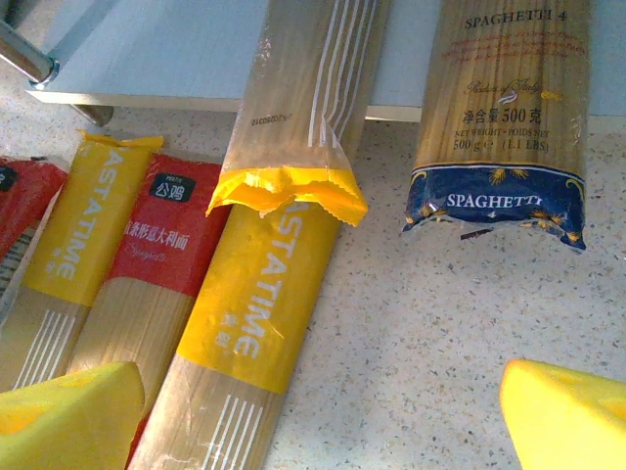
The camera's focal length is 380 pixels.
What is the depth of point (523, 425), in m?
0.084
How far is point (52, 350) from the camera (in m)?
0.293
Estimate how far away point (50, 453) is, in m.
0.063
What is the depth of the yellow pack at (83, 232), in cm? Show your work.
Actual span ~ 14.5 cm
Endpoints: (56, 297), (123, 140)
Span in pixels = sqrt((123 - 56)**2 + (297 - 140)**2) = 171 px
Distance from the camera = focal length * actual span / span in pixels = 380 * 14.5 / 171 = 32.2 cm
